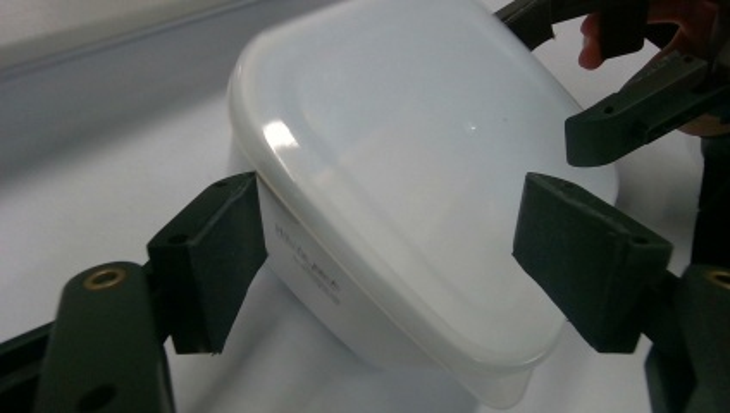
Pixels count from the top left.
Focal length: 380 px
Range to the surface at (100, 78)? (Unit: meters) Approx. 0.161 m.
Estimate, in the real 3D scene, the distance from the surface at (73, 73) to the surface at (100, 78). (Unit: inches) Approx. 0.4 in.
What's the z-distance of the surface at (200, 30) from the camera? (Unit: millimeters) Approx. 192 mm.
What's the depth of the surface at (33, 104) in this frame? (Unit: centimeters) Approx. 14.6 cm.
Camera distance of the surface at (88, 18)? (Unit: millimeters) Approx. 165 mm.
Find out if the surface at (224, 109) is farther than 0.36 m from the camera No.
